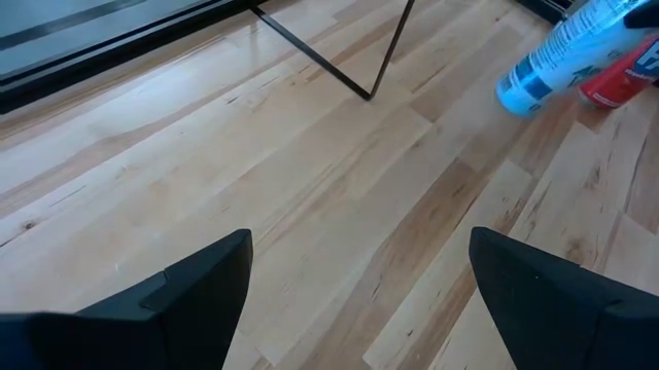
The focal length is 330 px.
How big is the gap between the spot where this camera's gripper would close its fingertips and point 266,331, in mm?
174

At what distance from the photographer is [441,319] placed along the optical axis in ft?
0.908

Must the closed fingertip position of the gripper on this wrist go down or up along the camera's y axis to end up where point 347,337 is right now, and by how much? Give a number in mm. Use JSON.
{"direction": "down", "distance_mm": 96}

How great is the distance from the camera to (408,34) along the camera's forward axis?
46.6 centimetres

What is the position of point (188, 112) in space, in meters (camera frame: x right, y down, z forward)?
(-0.141, -0.075, 0.329)

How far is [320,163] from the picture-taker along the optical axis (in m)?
0.330

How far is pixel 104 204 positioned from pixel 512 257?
0.973 feet

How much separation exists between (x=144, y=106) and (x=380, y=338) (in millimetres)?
303

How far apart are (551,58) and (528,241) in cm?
17.7

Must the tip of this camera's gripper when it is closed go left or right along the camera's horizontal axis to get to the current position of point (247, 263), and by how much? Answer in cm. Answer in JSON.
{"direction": "left", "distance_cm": 3.6}

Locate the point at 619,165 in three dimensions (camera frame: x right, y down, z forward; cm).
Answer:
(36.1, -2.8, 41.4)

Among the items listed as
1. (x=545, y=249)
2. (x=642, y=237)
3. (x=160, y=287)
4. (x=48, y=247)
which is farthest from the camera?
(x=642, y=237)

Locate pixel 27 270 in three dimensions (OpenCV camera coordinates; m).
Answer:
(-0.218, 0.059, 0.237)

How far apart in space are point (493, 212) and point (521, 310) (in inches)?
11.31

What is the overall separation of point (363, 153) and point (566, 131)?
11.29 inches

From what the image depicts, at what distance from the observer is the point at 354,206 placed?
314 mm

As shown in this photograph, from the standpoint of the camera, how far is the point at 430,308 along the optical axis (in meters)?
0.280

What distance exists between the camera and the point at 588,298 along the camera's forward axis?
62mm

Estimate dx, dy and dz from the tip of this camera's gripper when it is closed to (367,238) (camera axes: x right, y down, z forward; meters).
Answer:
(0.022, 0.026, 0.190)

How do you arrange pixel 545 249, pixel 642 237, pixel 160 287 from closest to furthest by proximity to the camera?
1. pixel 160 287
2. pixel 545 249
3. pixel 642 237

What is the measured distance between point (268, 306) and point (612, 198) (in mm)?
404

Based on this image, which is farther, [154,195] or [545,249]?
[545,249]

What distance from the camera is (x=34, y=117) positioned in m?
0.294

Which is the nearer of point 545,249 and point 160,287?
point 160,287

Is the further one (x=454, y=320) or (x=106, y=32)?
(x=106, y=32)

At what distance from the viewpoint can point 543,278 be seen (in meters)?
0.073

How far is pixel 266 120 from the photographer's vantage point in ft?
1.125
